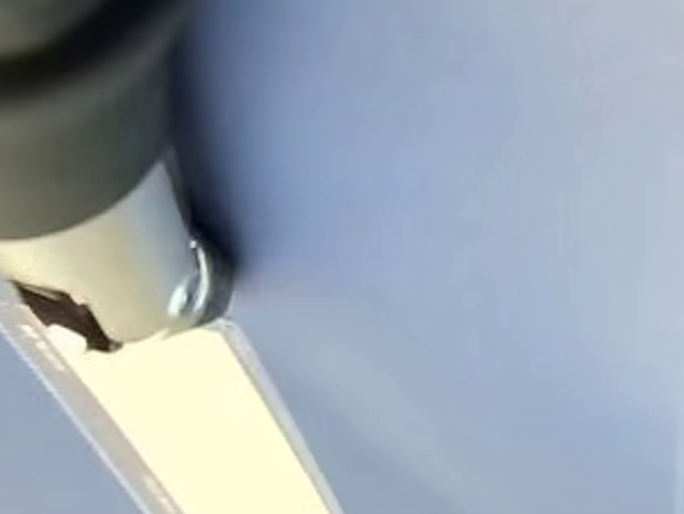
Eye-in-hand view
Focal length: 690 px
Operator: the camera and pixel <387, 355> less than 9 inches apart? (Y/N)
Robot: Y.
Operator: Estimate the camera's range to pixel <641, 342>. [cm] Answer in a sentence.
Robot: Pixel <641, 342> appears at a camera distance of 7.8 centimetres.
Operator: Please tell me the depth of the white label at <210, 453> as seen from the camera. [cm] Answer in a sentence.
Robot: The range from the camera to the white label at <210, 453> is 13.6 centimetres.
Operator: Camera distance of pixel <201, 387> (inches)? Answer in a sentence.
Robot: The z-distance from the camera to pixel <201, 387> is 4.6 inches.
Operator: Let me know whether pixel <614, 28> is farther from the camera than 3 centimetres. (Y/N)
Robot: Y.
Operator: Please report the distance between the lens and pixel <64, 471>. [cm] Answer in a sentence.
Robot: The distance between the lens and pixel <64, 471> is 16.5 centimetres.
